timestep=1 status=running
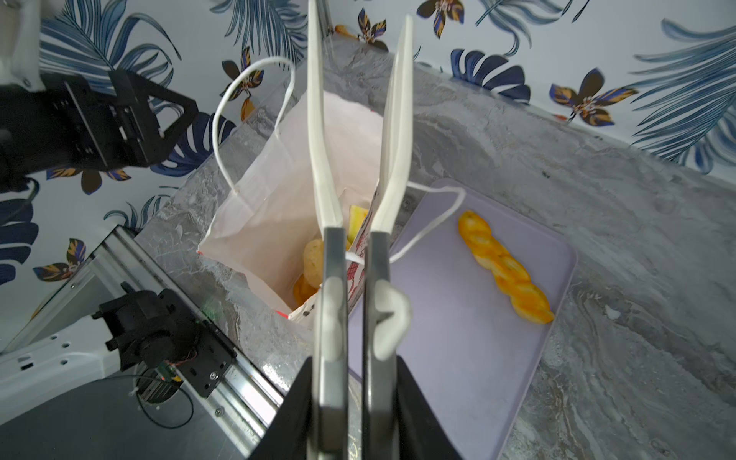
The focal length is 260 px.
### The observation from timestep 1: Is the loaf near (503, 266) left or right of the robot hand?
right

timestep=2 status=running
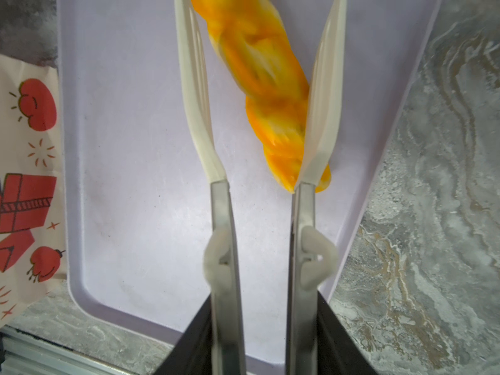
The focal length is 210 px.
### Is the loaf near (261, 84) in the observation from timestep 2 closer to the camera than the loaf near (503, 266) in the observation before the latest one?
yes

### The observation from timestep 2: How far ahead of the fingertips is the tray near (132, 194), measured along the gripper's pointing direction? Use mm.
117 millimetres

